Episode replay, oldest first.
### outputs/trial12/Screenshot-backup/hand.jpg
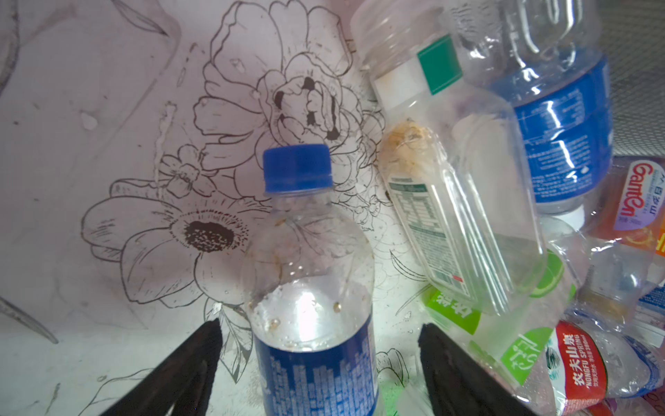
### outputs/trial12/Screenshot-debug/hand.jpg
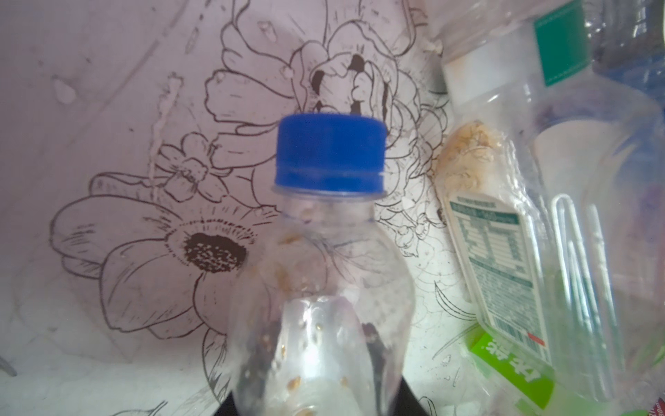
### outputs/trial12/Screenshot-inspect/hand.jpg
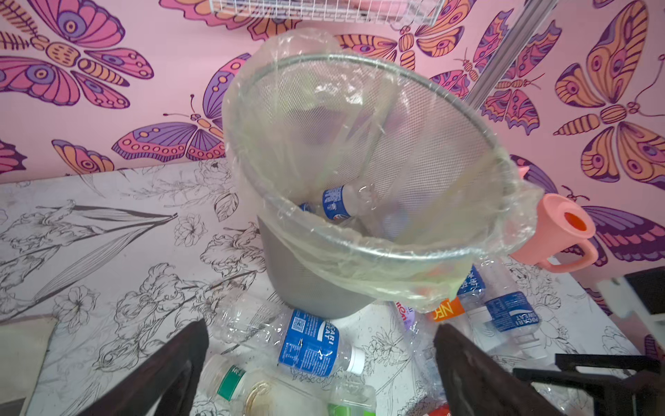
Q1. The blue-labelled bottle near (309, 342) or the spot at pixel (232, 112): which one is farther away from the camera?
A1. the blue-labelled bottle near (309, 342)

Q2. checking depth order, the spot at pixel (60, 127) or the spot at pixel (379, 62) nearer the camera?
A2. the spot at pixel (379, 62)

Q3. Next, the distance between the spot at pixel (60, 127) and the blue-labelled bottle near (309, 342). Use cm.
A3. 54.0 centimeters

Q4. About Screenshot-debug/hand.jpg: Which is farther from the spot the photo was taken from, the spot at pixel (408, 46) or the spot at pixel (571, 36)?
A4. the spot at pixel (408, 46)

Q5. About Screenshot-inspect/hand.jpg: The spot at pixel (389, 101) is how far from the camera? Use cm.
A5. 32.0 centimeters

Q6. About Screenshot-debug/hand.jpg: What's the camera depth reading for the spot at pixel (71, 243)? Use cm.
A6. 7.8 centimeters

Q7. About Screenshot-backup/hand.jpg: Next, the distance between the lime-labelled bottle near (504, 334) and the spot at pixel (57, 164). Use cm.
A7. 23.8 centimeters

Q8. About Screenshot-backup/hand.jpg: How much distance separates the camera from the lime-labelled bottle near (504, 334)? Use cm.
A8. 13.9 centimeters

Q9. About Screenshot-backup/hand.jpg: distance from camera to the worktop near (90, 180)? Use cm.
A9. 9.9 centimeters

